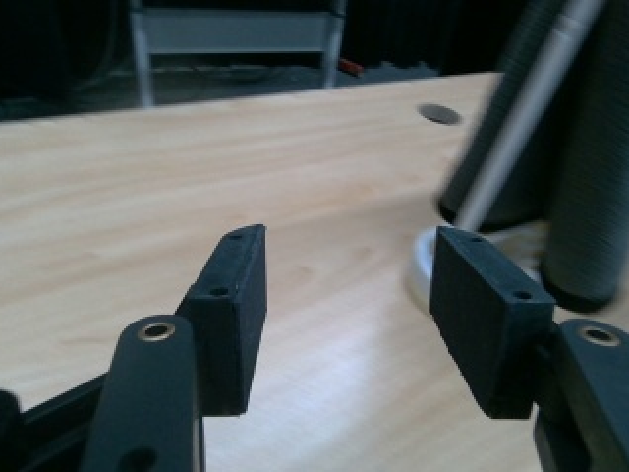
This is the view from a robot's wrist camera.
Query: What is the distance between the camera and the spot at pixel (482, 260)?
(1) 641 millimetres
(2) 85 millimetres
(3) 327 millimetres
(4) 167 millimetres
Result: 2
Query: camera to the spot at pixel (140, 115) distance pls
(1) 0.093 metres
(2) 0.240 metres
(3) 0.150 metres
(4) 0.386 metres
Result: 4
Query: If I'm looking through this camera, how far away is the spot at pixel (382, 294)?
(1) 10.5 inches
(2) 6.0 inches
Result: 1
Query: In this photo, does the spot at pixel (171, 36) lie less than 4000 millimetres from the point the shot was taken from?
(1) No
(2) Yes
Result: 2
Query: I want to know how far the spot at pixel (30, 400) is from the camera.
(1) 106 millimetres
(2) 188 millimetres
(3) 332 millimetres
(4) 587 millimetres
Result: 2
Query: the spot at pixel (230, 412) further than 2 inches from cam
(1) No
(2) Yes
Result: 2
